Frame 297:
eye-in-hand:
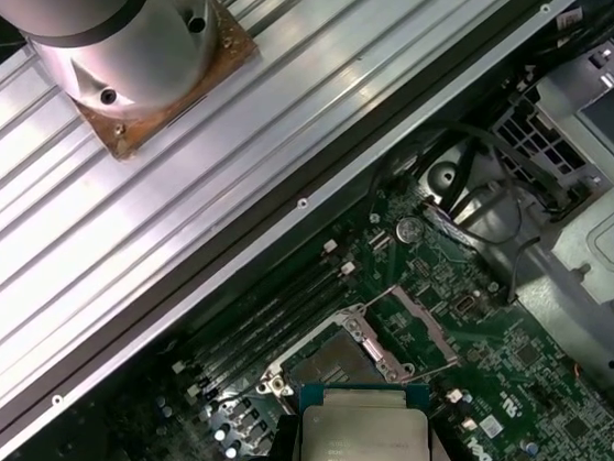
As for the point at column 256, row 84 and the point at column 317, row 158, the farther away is the point at column 256, row 84.
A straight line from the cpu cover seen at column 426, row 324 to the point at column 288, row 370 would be 11 cm long.
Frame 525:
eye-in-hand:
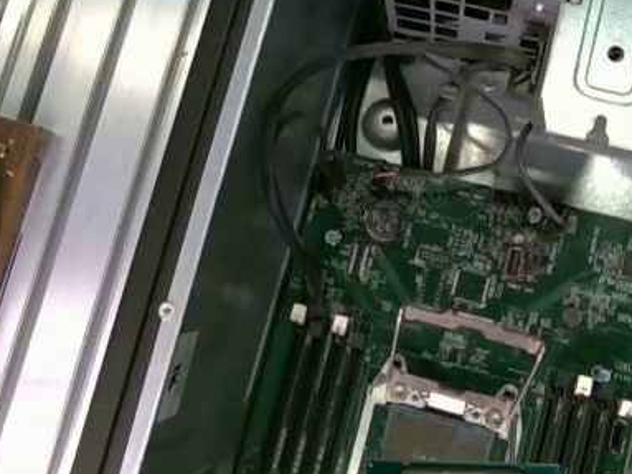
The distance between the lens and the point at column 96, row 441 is 19 cm.
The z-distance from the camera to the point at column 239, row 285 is 27 cm.
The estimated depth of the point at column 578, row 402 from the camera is 30 cm.
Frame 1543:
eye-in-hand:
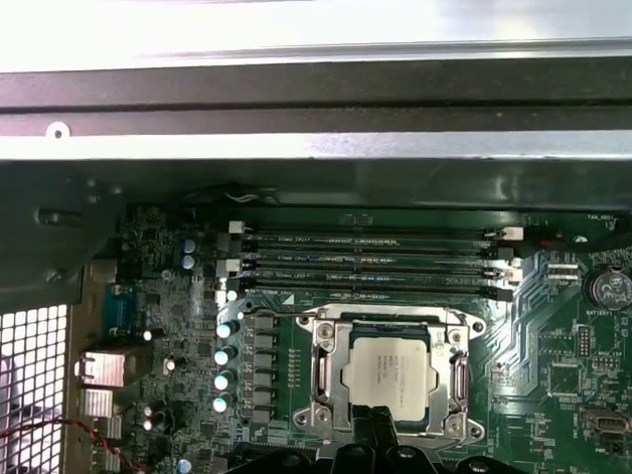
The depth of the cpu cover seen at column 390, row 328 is 21 cm.
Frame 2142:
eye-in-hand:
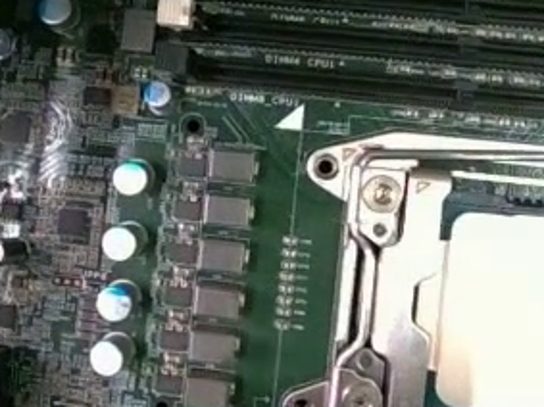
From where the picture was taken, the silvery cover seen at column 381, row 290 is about 17 cm away.
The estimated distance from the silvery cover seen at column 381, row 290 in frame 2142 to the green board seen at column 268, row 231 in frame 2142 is 3 cm.
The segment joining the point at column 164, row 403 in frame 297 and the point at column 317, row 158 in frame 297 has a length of 24 cm.
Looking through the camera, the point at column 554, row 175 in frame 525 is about 33 cm away.
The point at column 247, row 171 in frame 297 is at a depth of 37 cm.
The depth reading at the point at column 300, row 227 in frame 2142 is 18 cm.
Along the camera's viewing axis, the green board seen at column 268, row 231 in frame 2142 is 18 cm out.
